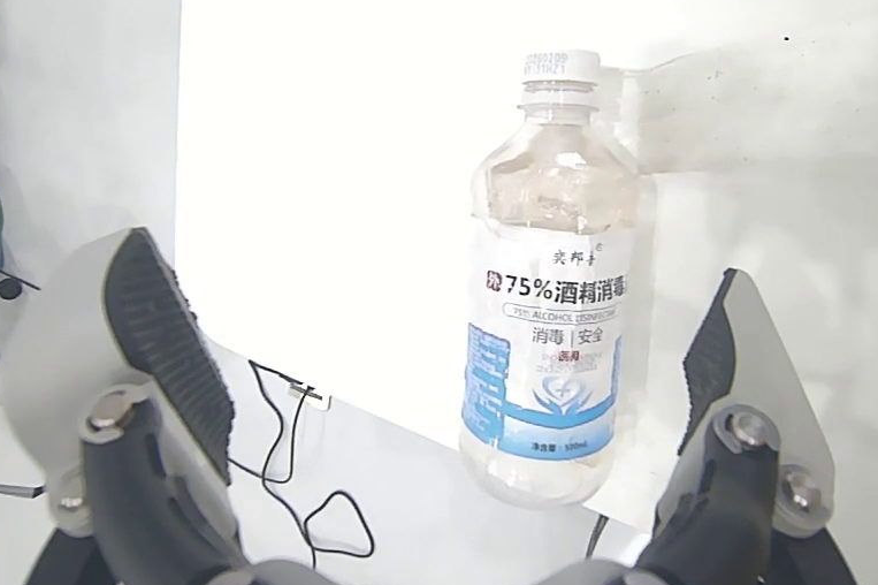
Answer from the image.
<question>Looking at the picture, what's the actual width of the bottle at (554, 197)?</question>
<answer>6.0 centimeters.</answer>
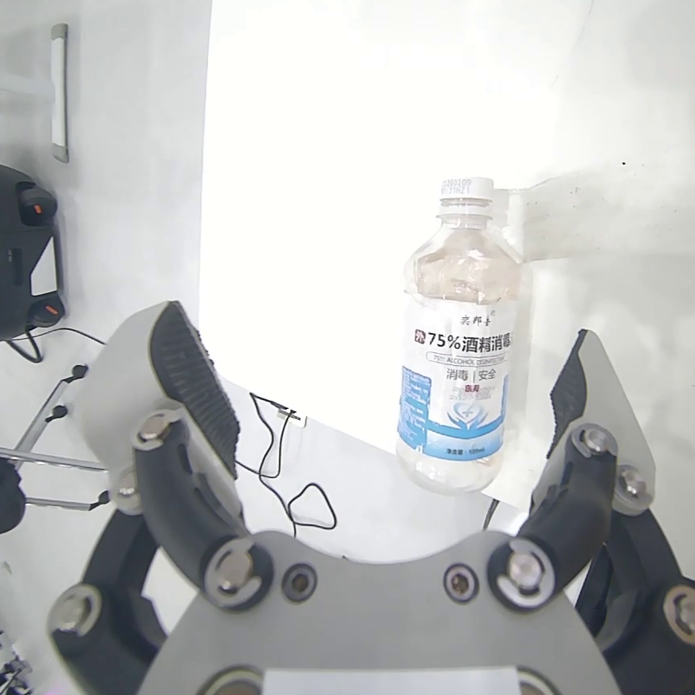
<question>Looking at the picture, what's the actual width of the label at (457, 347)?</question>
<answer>6.0 centimeters.</answer>
